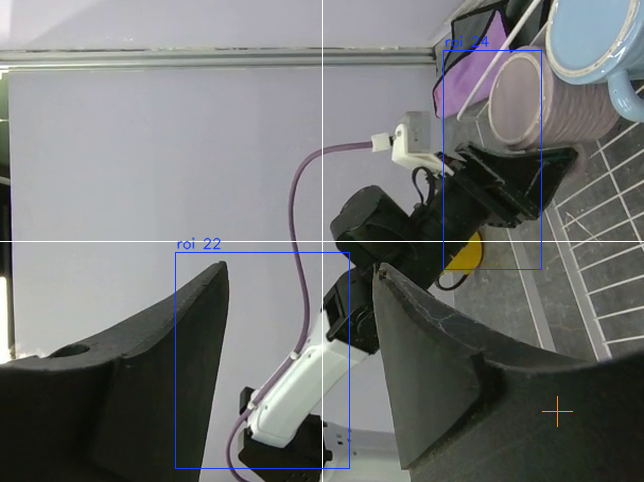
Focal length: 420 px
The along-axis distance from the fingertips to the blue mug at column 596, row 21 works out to 9.4in.
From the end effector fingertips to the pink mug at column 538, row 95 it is 13.7in.
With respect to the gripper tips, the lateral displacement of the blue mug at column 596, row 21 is 8.9in to the right.
